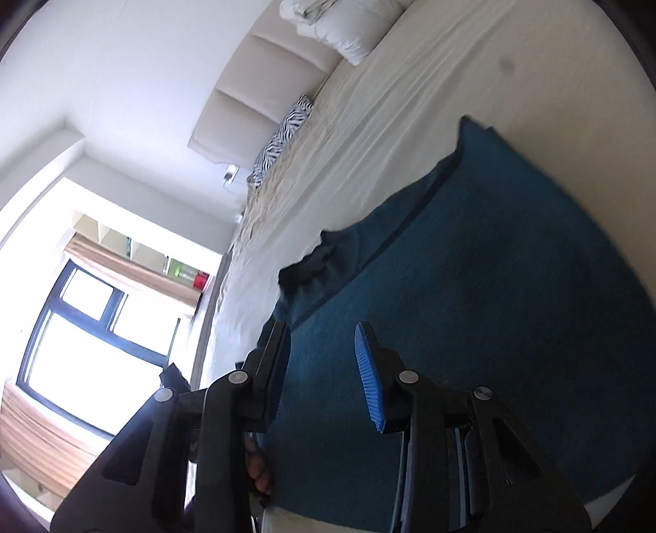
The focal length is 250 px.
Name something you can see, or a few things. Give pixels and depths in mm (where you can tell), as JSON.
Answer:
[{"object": "window", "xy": [82, 328]}, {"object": "sweater", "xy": [492, 287], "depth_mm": 119}]

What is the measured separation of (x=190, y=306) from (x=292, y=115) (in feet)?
6.732

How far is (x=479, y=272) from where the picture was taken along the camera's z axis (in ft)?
0.441

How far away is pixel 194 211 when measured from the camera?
2158 millimetres

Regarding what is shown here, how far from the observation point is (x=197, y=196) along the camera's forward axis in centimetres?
209.3

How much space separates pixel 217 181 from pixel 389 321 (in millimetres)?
2161

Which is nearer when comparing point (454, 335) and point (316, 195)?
point (454, 335)

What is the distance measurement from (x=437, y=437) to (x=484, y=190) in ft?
0.541

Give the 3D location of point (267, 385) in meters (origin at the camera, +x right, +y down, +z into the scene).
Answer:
(-0.018, 0.041, 0.078)

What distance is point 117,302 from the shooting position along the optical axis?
6.753 feet

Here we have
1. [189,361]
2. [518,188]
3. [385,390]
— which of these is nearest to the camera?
[385,390]

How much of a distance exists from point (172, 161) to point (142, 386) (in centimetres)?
212.4

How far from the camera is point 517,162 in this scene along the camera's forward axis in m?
0.122

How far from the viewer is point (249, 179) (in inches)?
63.81

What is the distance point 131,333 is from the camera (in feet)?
6.619

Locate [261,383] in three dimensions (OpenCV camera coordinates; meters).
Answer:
(-0.020, 0.041, 0.078)

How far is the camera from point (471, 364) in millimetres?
111

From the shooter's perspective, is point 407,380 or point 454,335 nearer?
point 407,380
